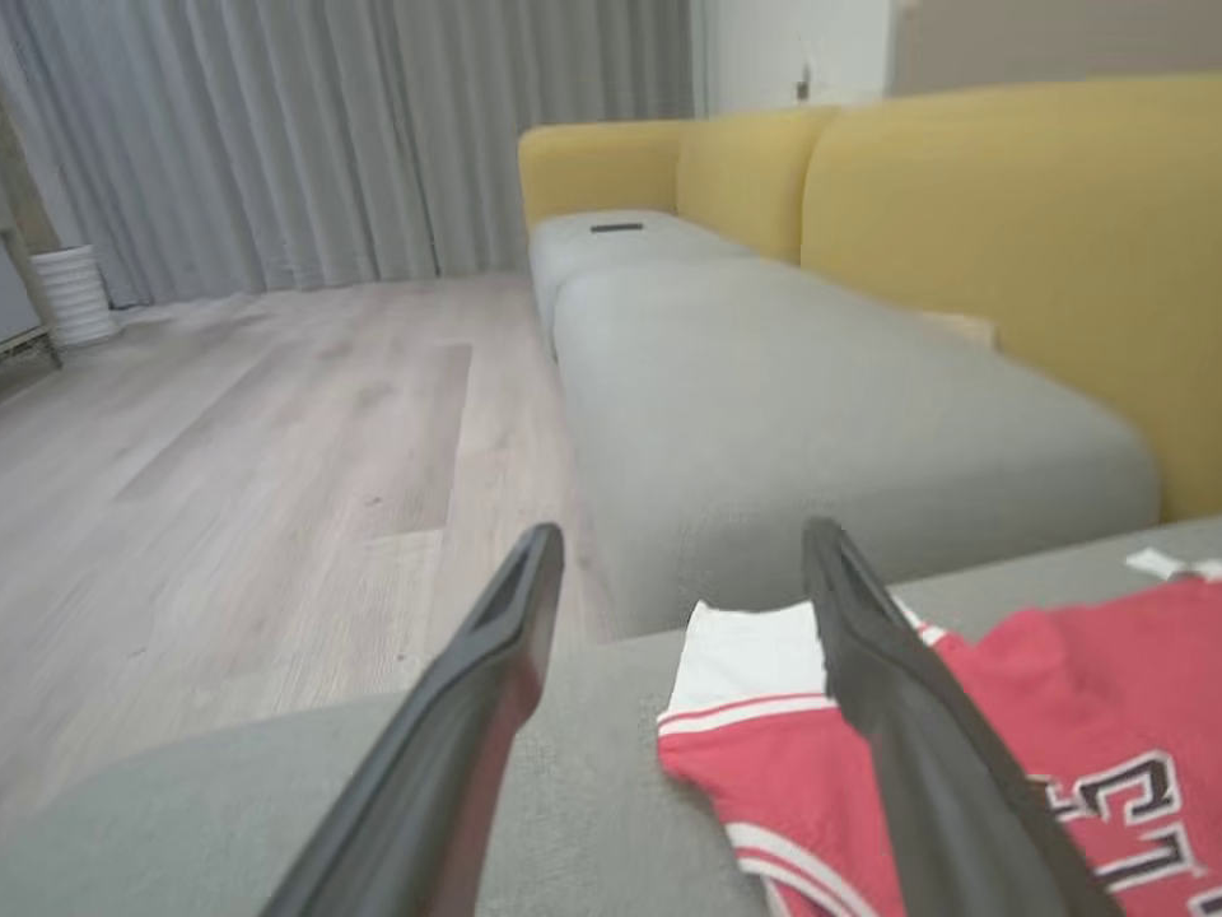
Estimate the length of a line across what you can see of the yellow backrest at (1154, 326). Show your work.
Real size ≈ 50.4 cm
Edges: (1141, 79), (1164, 505)
Size in the image = √((1164 - 1141)² + (505 - 79)²) = 427 px
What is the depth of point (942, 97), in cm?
106.6
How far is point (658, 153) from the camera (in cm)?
251.4
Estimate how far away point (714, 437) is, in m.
0.630
